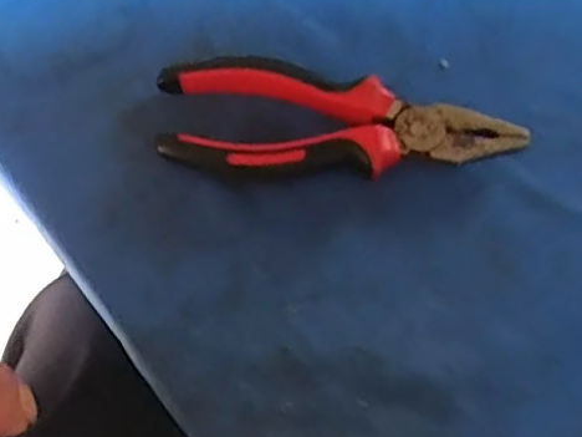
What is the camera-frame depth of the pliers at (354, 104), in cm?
32.4
